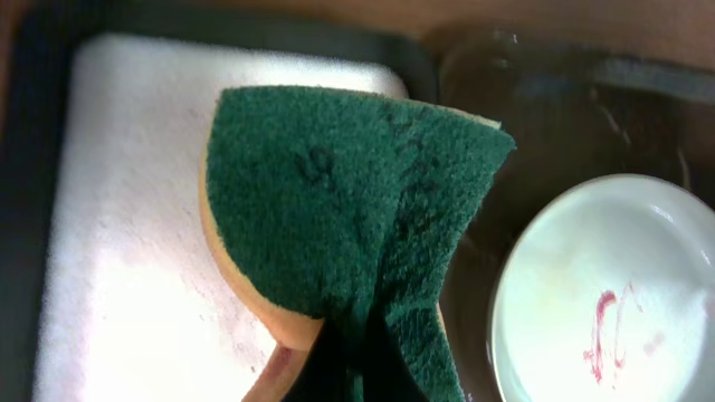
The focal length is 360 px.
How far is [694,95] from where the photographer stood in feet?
0.88

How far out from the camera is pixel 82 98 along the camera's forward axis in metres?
0.18

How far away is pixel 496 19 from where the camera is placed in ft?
0.78

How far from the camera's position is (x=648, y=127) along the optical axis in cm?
25.7

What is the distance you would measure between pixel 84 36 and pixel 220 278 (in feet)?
0.46

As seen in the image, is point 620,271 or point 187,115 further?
point 620,271

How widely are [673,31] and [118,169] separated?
1.271ft

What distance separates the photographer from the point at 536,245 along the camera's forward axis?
0.23m

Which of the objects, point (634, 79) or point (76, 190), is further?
point (634, 79)

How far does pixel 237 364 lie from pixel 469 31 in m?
0.24

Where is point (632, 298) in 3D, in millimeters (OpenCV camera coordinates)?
(185, 65, 242)

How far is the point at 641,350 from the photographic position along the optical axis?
241 mm

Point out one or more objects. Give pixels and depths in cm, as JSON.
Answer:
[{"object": "plate", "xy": [604, 302], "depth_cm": 23.8}, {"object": "white-lined small tray", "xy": [123, 223], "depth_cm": 18.1}]

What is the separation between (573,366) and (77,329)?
284mm

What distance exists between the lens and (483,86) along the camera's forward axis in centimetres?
23.2

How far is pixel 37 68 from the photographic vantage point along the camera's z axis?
0.556 ft

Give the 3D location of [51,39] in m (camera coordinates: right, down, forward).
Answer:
(-0.146, -0.078, 0.172)
